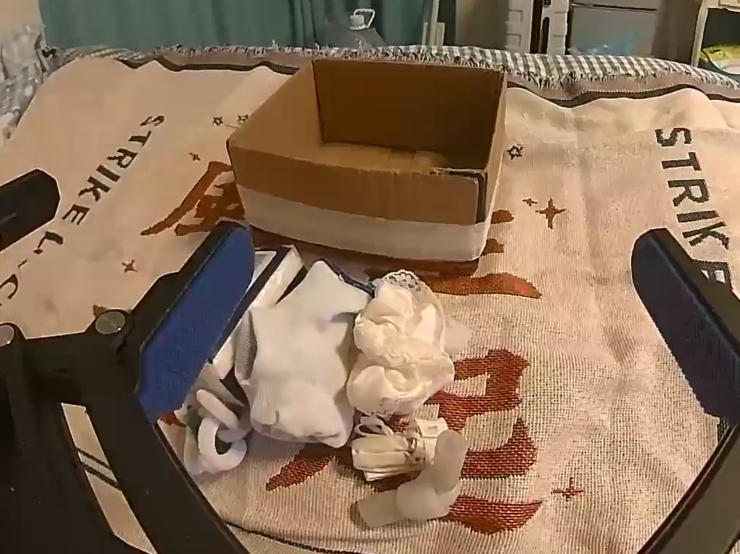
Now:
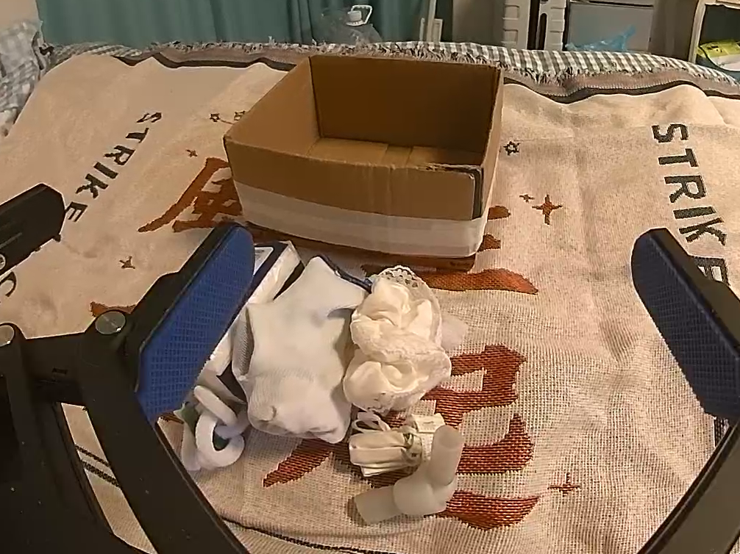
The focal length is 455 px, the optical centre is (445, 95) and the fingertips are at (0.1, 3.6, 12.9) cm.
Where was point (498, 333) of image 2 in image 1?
[502, 338]
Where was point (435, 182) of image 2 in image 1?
[438, 186]
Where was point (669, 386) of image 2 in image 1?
[672, 390]
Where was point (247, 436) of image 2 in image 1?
[250, 440]
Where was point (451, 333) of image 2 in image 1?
[454, 337]
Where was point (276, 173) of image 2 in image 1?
[280, 177]
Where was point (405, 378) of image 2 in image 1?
[409, 383]
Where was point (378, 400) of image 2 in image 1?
[381, 404]
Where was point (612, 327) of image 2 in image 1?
[616, 332]
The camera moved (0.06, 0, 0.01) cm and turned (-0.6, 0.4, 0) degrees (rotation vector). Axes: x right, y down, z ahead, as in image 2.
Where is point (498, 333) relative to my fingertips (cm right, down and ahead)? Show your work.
Same point in image 1: (502, 338)
Lens distortion: too large to triangulate
Depth by eye ≈ 29.1 cm
Right of the camera ≈ 3.8 cm
Down from the camera ≈ 17.0 cm
Offset = (right, down, depth) - fingertips = (3.8, 17.0, 29.1) - (0.1, 3.6, 12.9) = (3.7, 13.4, 16.2) cm
Between the fingers? no
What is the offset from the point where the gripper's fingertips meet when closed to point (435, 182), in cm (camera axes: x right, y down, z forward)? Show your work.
Same point in image 1: (438, 186)
Lens distortion: small
Without the rotation = (438, 186) rotated by (0.6, -0.4, 0) degrees = (435, 181)
Disparity in y = 181 - 182 = -1 px, too small to triangulate
Depth by eye ≈ 32.2 cm
Right of the camera = (x - centre x) * depth / focal length = (435 - 445) * 32.2 / 455 = -0.7 cm
Down from the camera = (y - centre y) * depth / focal length = (182 - 95) * 32.2 / 455 = 6.2 cm
Offset = (right, down, depth) - fingertips = (-0.7, 6.2, 32.2) - (0.1, 3.6, 12.9) = (-0.8, 2.6, 19.3) cm
Between the fingers? no
